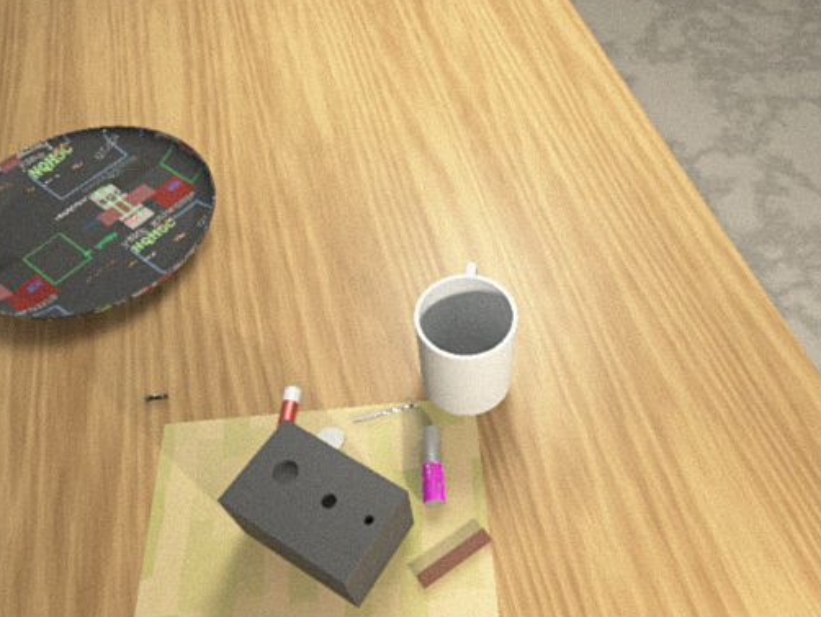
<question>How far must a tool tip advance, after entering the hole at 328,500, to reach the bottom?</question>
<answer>0.9 cm</answer>
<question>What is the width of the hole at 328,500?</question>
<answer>1.1 cm</answer>
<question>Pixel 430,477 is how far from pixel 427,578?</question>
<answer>7.7 cm</answer>
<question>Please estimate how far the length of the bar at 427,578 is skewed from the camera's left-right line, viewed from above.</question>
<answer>32 degrees</answer>
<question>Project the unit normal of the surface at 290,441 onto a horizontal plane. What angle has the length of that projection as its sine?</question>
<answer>0 degrees</answer>
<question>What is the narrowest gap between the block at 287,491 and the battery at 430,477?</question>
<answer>1.4 cm</answer>
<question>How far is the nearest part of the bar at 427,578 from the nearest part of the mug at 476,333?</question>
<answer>10.2 cm</answer>
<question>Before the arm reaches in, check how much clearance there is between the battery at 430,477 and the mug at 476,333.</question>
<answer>2.2 cm</answer>
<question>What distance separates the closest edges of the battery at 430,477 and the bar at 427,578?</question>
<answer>3.3 cm</answer>
